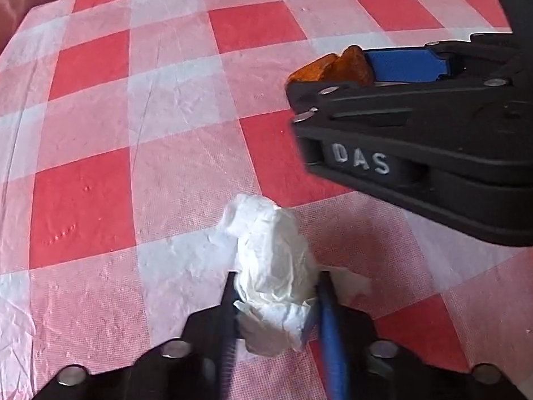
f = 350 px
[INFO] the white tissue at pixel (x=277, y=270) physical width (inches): 1.0
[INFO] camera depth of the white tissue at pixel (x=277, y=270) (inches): 4.2
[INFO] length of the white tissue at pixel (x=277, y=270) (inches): 2.1
